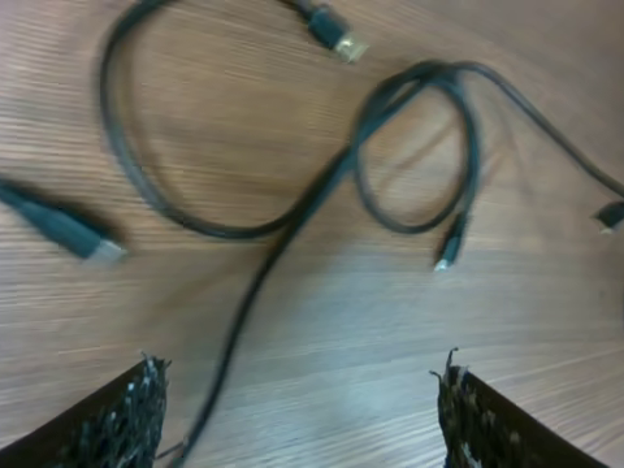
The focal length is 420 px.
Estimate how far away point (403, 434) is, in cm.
31.8
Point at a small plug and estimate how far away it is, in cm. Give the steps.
Location: (454, 238)
Opposite edges: (443, 270), (464, 212)
Apparent size = √((464 - 443)² + (270 - 212)²) = 62 px
Actual size ≈ 4.6 cm
Depth = focal length · actual size / apparent size = 420 · 4.6 / 62 = 31.2 cm
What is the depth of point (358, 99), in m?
0.25
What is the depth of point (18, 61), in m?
0.16
